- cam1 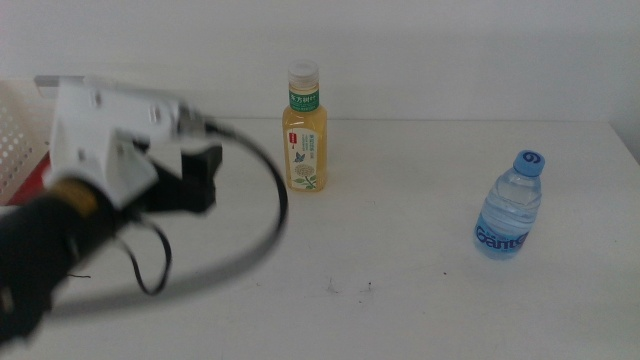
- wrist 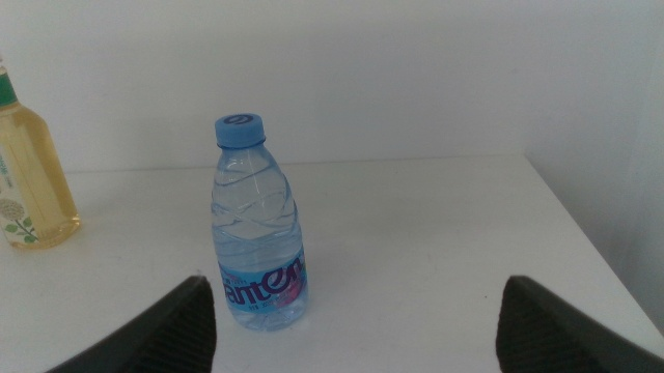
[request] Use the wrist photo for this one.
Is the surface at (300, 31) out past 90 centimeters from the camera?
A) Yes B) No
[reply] B
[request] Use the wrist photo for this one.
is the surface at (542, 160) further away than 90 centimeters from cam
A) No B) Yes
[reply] A
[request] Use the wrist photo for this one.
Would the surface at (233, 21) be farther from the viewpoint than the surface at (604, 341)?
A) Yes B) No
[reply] A
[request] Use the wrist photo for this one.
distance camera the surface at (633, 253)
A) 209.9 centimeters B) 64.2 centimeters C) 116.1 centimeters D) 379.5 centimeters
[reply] B
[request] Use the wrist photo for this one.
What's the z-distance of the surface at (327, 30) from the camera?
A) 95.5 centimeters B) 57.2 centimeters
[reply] B
